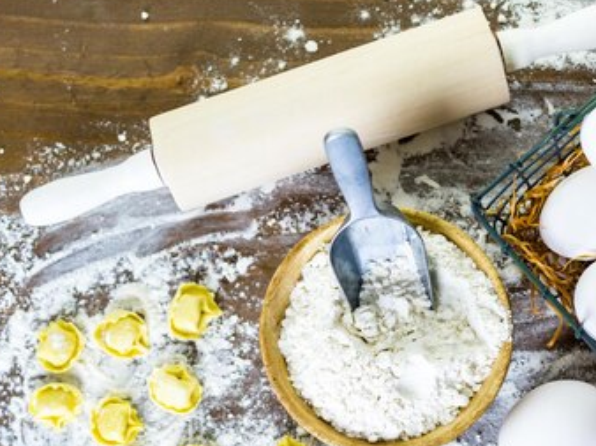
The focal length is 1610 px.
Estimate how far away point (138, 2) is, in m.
0.804
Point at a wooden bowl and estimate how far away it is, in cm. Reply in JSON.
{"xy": [307, 411], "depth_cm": 74.2}
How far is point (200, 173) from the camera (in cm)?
75.7
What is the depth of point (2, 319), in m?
0.801
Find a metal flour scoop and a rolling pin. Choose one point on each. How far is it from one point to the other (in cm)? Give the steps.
Metal flour scoop: at (367, 221), depth ≈ 73.1 cm
Rolling pin: at (332, 99), depth ≈ 74.9 cm
Difference across the image ≈ 6.0 cm
Depth difference = 74.9 - 73.1 = 1.8 cm
Total distance = √(difference across the image² + depth difference²) = √(6.0² + 1.8²) = 6.3 cm
